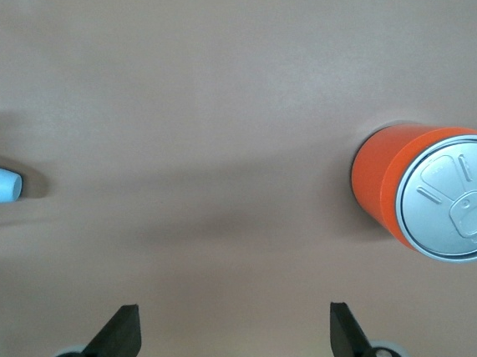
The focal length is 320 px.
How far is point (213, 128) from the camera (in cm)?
59.6
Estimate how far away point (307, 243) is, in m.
0.639
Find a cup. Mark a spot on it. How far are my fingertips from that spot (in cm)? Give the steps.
Where the fingertips would meet: at (235, 308), depth ≈ 16.4 cm
Cup: at (2, 183), depth ≈ 57.6 cm
Ahead = object depth − fingertip depth = 57.6 − 16.4 = 41.2 cm
Right of the fingertips ≈ -44.8 cm
Down from the fingertips ≈ -7.2 cm
Total distance = √(ahead² + right² + down²) = √(41.2² + (-44.8)² + (-7.2)²) = 61.3 cm
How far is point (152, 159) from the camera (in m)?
0.616
